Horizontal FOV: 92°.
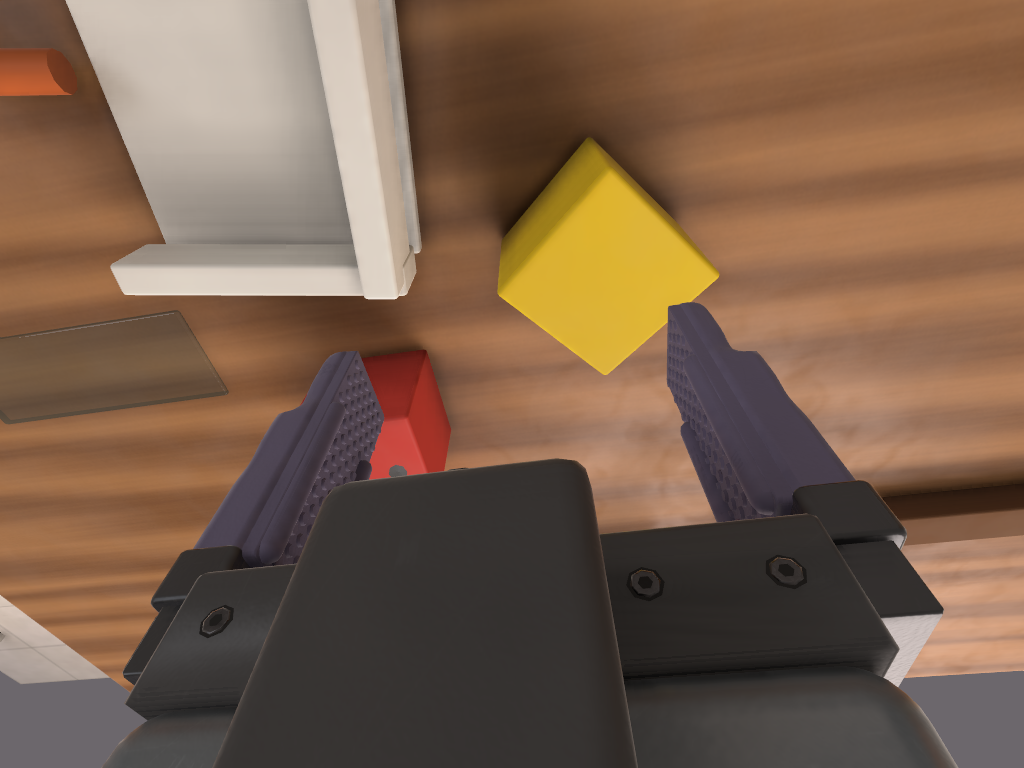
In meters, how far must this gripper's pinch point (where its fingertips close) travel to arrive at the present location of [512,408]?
0.164

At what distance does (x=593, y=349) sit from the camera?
0.717 ft

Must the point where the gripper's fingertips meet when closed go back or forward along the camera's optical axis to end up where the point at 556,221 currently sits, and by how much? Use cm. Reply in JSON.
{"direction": "forward", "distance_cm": 3.2}

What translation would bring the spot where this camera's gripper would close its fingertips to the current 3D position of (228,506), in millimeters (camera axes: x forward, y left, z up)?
(-53, 61, -32)

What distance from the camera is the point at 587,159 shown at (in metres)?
0.204

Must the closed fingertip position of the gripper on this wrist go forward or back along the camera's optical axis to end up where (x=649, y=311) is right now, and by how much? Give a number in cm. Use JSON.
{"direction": "forward", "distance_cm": 4.9}

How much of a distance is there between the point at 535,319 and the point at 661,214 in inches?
2.52

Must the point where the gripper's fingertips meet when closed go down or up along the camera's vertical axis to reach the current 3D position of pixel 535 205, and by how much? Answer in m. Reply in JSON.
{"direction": "up", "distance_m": 0.079}

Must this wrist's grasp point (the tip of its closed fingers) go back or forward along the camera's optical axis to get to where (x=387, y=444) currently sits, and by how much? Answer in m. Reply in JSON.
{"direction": "forward", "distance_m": 0.094}

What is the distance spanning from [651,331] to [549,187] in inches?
3.31

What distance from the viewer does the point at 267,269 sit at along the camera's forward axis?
0.217 m

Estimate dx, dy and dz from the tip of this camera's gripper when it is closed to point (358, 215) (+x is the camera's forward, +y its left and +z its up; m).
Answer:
(0.031, 0.060, 0.058)

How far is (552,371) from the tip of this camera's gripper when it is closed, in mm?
147

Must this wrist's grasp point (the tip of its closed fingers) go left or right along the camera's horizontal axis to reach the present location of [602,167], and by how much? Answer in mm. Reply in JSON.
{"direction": "right", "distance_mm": 32}

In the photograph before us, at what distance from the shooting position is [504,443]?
0.338 m

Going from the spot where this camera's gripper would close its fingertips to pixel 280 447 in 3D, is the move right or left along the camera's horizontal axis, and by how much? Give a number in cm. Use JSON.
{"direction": "left", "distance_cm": 5.7}

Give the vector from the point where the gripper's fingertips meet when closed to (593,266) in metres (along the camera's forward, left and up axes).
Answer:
(0.038, -0.031, 0.041)

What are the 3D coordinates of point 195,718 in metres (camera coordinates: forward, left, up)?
(0.061, 0.039, -0.041)

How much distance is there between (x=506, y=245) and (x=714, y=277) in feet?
0.315

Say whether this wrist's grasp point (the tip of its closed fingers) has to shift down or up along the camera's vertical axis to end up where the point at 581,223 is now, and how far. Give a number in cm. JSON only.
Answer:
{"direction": "up", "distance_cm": 5.5}
